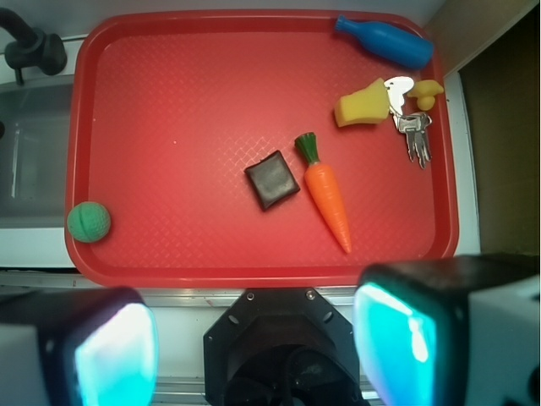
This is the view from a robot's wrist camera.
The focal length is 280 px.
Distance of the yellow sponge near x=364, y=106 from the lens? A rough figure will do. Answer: 11 inches
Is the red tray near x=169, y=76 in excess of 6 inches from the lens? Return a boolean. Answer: True
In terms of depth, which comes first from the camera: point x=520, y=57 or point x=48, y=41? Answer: Point x=520, y=57
